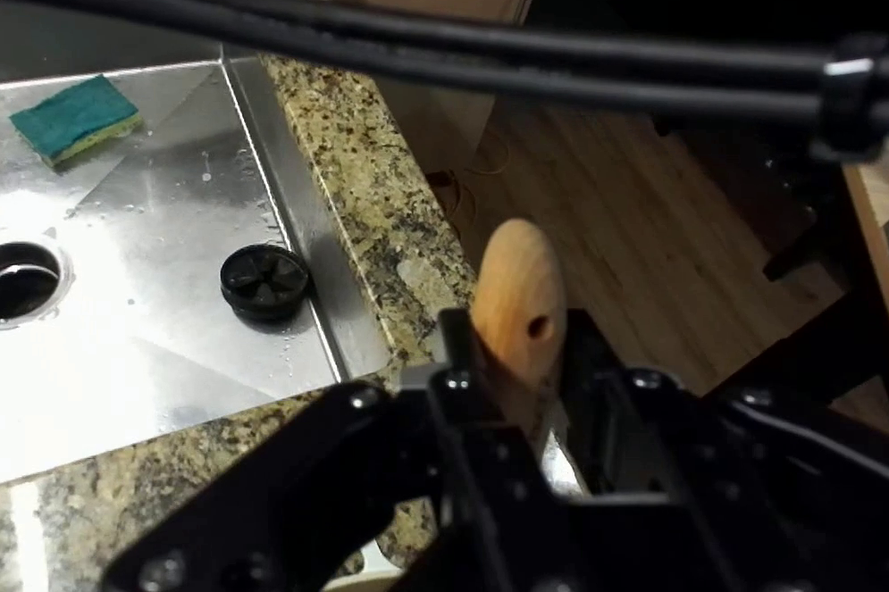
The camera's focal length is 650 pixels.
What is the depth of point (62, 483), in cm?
38.8
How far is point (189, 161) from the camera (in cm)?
73.1
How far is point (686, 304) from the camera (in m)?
1.642
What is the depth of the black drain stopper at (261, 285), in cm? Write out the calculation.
Actual span ~ 8.5 cm
Endpoints: (225, 300), (306, 268)
Span in the image = sqrt((306 - 225)**2 + (300 - 268)**2) = 87 px
Distance = focal length * actual span / span in the image = 650 * 8.5 / 87 = 63.5 cm
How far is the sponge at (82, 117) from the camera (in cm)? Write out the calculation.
Actual span ~ 11.4 cm
Endpoints: (28, 143), (126, 97)
Span in the image = sqrt((126 - 28)**2 + (143 - 97)**2) = 108 px
Distance = focal length * actual span / span in the image = 650 * 11.4 / 108 = 68.6 cm
